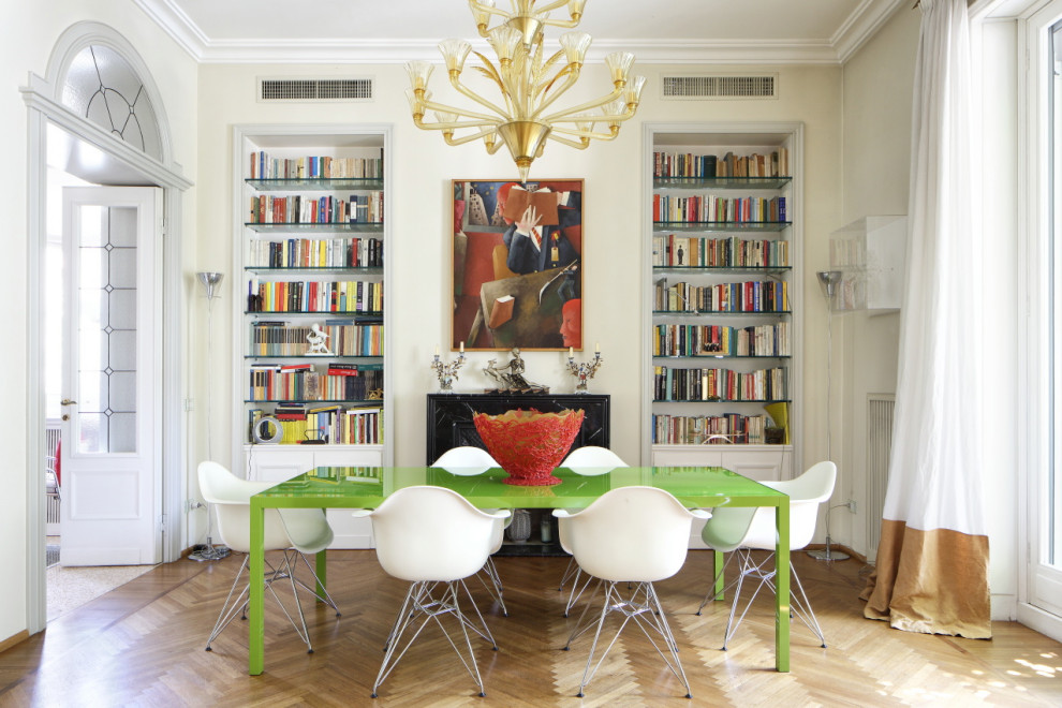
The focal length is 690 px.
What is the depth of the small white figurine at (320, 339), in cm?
527.3
